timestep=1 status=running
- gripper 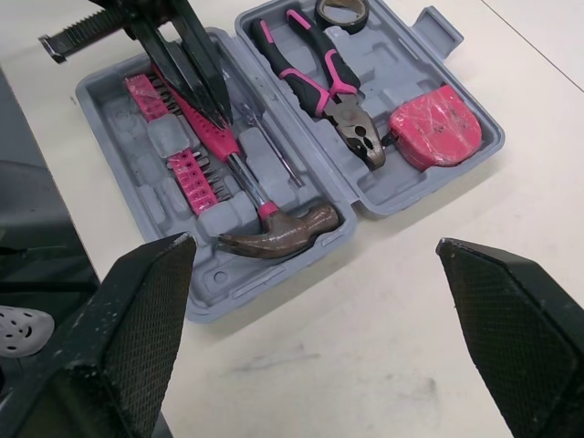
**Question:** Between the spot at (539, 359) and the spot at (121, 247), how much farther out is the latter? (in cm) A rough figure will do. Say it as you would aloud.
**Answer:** seventeen centimetres

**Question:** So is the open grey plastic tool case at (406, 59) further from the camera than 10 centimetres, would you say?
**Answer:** yes

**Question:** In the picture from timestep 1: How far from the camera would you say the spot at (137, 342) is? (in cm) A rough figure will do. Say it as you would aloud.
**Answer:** six centimetres

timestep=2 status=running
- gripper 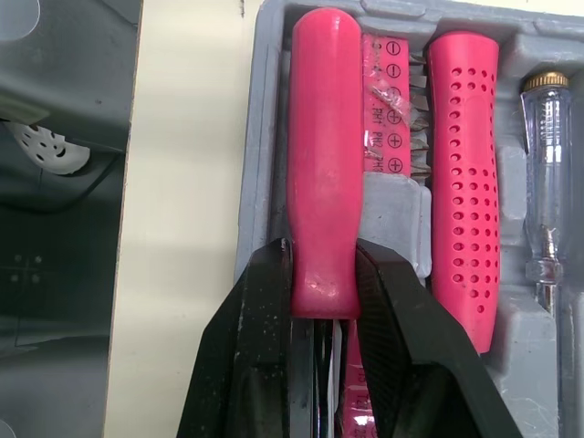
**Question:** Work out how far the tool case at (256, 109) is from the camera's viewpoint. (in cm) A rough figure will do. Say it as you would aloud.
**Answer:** eleven centimetres

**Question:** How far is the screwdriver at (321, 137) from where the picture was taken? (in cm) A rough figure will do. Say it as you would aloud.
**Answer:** nine centimetres

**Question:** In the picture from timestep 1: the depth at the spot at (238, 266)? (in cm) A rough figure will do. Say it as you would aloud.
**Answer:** twenty-two centimetres

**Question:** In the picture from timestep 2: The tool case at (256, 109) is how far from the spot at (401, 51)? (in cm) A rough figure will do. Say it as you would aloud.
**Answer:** five centimetres

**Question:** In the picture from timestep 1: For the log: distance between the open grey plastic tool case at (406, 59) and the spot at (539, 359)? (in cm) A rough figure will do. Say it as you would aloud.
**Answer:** twenty-six centimetres

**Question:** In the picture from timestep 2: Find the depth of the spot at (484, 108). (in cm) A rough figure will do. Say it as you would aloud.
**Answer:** eleven centimetres

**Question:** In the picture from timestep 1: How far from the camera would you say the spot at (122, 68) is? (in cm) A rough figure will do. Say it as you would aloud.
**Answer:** twenty-six centimetres

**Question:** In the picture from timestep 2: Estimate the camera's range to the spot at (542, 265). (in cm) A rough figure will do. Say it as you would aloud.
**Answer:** eleven centimetres

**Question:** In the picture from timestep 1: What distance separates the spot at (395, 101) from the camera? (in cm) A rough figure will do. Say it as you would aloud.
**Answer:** twenty-five centimetres

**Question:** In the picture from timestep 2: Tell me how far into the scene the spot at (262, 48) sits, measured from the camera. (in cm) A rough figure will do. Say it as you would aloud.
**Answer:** eleven centimetres

